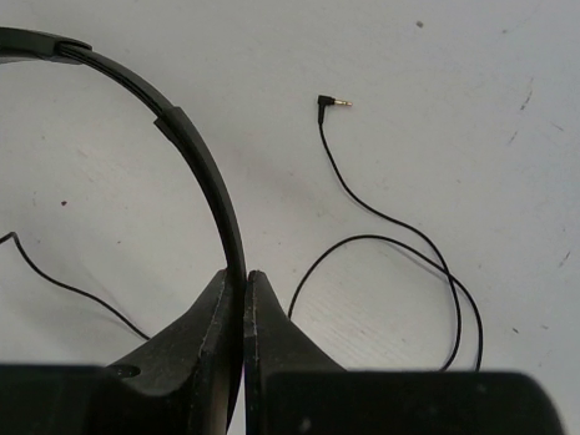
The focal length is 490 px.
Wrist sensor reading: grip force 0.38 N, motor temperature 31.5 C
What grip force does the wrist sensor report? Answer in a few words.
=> 0.38 N
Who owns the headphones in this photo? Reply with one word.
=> Unknown
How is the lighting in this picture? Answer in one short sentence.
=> The lighting is soft and a little dim.
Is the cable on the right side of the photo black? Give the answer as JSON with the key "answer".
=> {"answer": "yes"}
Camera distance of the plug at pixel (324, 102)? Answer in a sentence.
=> That's 406 mm.
